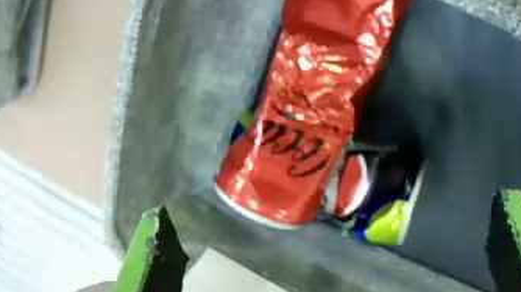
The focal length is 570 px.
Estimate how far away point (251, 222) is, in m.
0.347
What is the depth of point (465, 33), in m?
0.280
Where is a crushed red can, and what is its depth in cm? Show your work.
Location: (342, 8)
Edges: (269, 75), (360, 113)
Size in the image = sqrt((360 - 269)**2 + (113 - 75)**2) = 99 px
Physical size ~ 4.3 cm
Depth = focal length * physical size / size in the image = 570 * 4.3 / 99 = 24.8 cm
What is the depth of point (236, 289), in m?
0.308
